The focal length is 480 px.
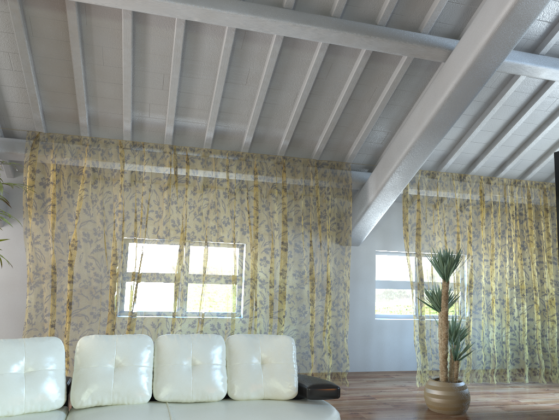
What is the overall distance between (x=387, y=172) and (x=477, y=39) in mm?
1739

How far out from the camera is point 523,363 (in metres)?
12.0

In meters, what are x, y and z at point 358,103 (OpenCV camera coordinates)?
(0.84, -1.13, 5.12)

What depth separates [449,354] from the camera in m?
10.6

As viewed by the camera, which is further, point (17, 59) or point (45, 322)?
point (45, 322)

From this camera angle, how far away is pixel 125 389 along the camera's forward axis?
2.97 m

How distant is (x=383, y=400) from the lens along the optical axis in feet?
16.2

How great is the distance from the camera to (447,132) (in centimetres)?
475

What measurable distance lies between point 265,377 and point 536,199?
1188 centimetres

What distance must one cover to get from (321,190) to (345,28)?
7.61 m

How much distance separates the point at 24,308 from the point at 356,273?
405 cm

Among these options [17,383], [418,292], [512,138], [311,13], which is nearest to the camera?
[17,383]

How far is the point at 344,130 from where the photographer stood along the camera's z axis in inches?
215

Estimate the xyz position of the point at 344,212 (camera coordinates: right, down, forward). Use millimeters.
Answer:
(1535, 58, 11389)

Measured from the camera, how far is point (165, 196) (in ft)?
36.3

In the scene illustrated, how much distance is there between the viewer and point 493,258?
16.7 meters

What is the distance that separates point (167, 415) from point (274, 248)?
25.1 ft

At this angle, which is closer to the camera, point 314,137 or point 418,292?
point 314,137

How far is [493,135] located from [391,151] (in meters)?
1.45

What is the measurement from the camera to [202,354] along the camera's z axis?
3.22 m

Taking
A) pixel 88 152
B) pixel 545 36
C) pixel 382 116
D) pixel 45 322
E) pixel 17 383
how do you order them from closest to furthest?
pixel 17 383, pixel 545 36, pixel 382 116, pixel 45 322, pixel 88 152

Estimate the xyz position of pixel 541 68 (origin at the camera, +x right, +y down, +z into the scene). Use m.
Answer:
(2.48, -1.34, 4.58)

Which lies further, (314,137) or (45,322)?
(45,322)
